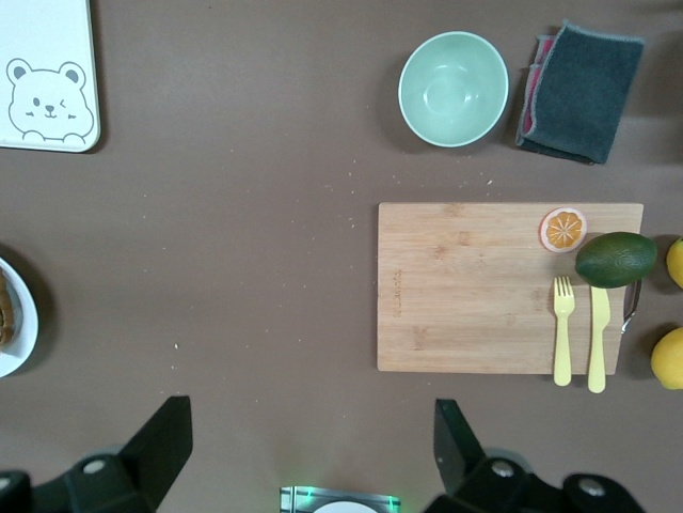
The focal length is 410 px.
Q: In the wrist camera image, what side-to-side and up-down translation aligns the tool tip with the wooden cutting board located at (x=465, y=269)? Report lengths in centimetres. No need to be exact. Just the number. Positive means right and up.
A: [17, 0]
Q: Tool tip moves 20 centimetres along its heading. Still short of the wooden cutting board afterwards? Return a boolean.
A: true
